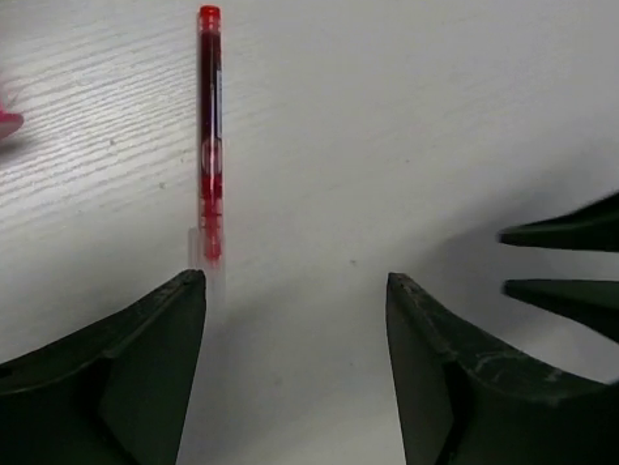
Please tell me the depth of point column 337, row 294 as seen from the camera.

26.4 cm

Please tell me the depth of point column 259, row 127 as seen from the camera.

24.3 cm

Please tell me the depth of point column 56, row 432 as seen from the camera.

6.6 cm

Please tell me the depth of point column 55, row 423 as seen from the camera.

6.5 cm

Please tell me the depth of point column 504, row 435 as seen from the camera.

5.6 cm

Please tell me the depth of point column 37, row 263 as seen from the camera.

20.7 cm

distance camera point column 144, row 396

9.8 cm

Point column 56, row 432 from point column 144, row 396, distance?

3.3 cm

